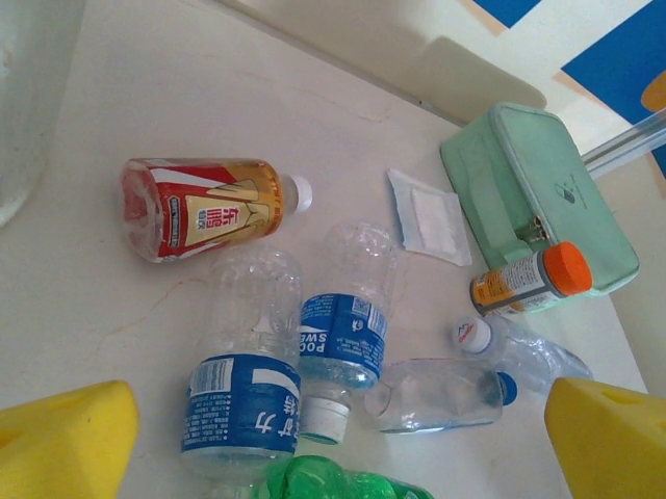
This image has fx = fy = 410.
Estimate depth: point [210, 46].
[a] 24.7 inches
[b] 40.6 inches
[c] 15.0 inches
c

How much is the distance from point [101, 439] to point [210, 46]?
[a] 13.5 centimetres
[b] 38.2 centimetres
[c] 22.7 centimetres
b

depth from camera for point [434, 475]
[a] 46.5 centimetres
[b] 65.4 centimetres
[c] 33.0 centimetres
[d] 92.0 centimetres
c

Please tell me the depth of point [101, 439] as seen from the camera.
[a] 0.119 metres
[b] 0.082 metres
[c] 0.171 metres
b

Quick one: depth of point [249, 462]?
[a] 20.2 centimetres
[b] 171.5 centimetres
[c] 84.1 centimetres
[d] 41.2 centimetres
a

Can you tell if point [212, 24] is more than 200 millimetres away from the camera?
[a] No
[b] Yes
b

